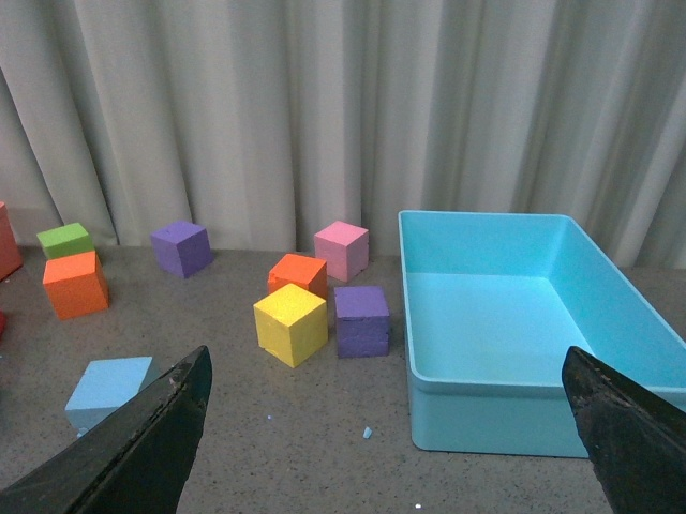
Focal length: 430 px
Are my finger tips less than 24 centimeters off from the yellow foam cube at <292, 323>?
no
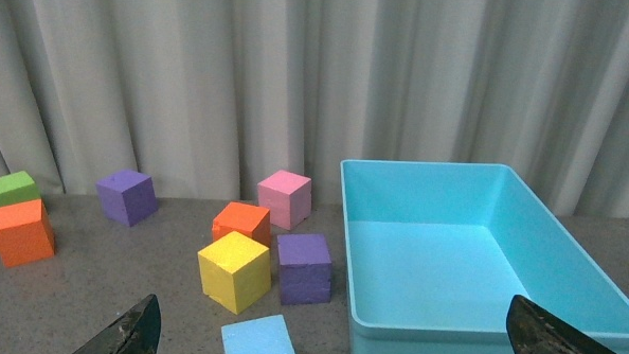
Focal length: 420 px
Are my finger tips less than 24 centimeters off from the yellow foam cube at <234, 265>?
no
